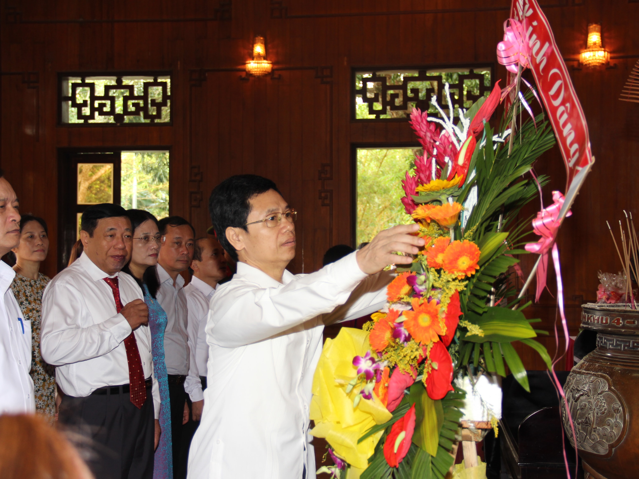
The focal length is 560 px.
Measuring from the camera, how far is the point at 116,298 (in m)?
2.38

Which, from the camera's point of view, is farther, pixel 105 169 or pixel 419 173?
pixel 105 169

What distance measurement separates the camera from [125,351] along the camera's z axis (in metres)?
2.25

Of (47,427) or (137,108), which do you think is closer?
(47,427)

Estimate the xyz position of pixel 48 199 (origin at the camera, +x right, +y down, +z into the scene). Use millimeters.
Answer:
(-2455, -358, 4988)

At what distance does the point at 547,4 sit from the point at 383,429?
4.73 metres

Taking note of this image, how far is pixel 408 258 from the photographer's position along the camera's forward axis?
102 cm

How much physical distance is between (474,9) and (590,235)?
7.05ft

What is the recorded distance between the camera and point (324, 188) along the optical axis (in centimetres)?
487

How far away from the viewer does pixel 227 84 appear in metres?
4.95

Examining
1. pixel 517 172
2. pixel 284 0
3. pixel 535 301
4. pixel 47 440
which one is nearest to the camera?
pixel 47 440

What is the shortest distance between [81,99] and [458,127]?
15.6ft

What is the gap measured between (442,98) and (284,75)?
1389 mm

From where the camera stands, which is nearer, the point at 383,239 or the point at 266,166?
the point at 383,239

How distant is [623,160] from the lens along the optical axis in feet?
15.3

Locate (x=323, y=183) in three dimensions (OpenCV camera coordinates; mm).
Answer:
(37, -491, 4872)

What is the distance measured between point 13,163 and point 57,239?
802 mm

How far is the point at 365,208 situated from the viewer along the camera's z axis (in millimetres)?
4996

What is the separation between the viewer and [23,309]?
2.62m

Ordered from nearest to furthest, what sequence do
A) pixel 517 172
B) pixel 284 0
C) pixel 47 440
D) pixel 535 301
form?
pixel 47 440 < pixel 535 301 < pixel 517 172 < pixel 284 0

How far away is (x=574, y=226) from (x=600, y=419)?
3911mm

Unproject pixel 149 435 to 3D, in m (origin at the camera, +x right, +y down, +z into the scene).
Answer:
(-0.71, 0.82, 2.31)

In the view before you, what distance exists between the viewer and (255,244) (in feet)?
4.62
